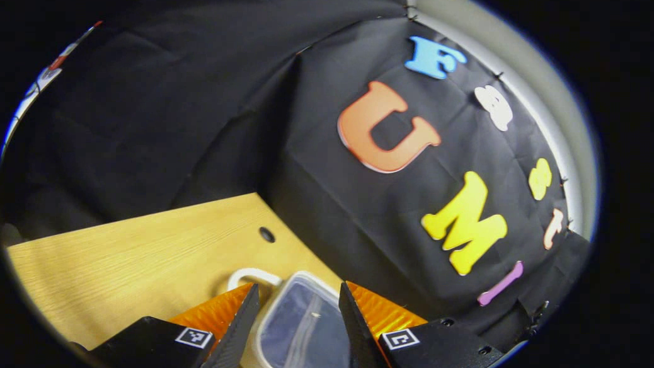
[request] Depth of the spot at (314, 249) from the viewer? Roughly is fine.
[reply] 23 inches
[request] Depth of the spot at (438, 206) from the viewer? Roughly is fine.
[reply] 22 inches
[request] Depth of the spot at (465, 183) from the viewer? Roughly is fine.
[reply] 22 inches
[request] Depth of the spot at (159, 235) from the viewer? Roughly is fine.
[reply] 7 inches
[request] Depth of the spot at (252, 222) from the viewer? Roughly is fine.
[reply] 17 inches
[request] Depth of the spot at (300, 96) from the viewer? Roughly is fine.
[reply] 23 inches
